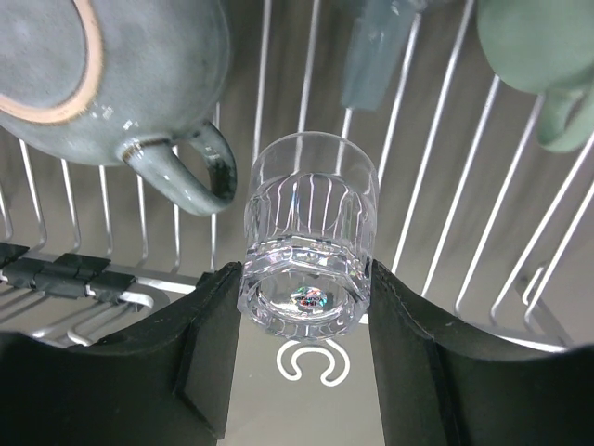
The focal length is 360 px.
distance from camera to the point at (308, 260) in mm? 129
Which is at a greater distance from the camera, the point at (369, 383) or the point at (364, 108)? point at (369, 383)
Judging from the image, how far is the point at (51, 358) from the point at (308, 260) in mm? 93
Estimate the real-world distance between the point at (71, 344) and the point at (364, 108). Answer in mm. 168
Compared with the point at (152, 81), is the point at (51, 358) farther from the camera? nope
Give the 3D distance separating the point at (369, 383) and the point at (152, 81). Answer in mm. 318
